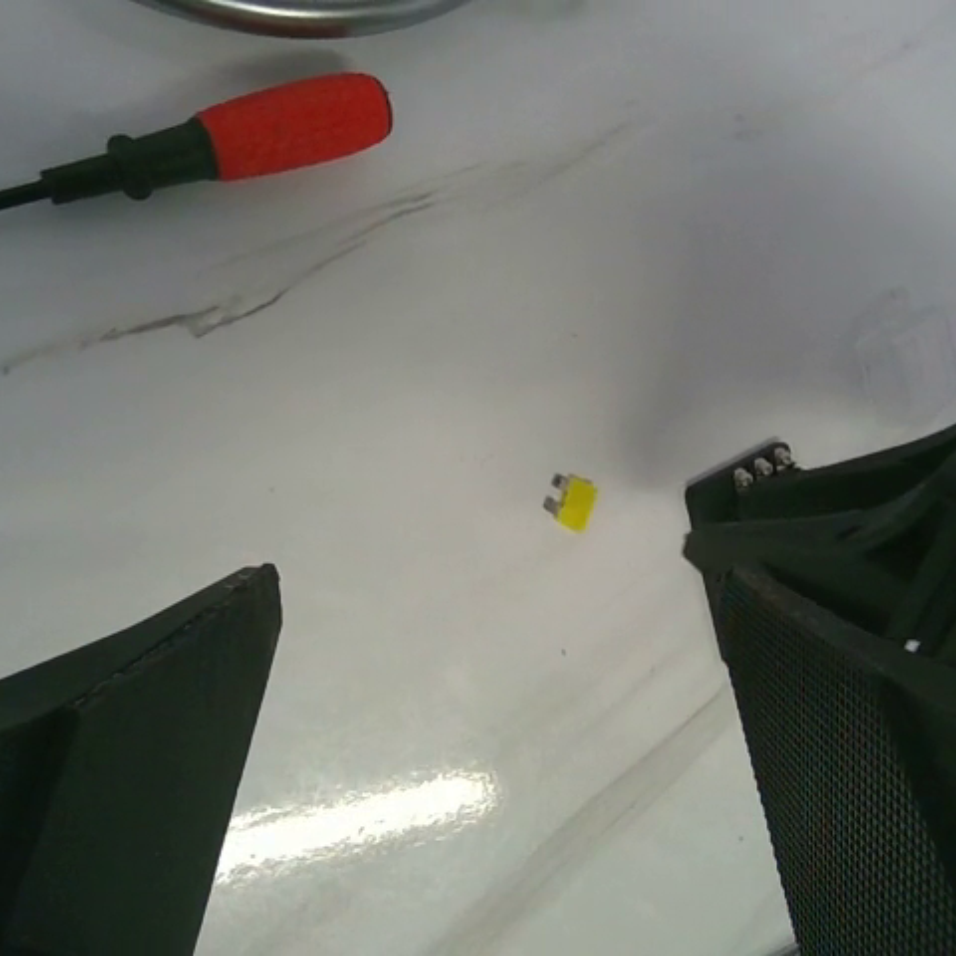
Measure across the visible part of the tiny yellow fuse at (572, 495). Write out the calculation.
Physical size ≈ 1.9 cm
Edges: (562, 524), (579, 477)
Size in the image = sqrt((579 - 562)^2 + (524 - 477)^2) = 50 px
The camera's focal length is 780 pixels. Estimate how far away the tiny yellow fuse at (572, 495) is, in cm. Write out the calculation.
Distance = focal length * physical size / size in the image = 780 * 1.9 / 50 = 29.6 cm
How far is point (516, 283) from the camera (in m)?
0.284
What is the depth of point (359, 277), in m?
0.250
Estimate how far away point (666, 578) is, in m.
0.330
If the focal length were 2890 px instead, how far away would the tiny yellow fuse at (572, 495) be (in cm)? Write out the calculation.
Distance = focal length * physical size / size in the image = 2890 * 1.9 / 50 = 109.8 cm
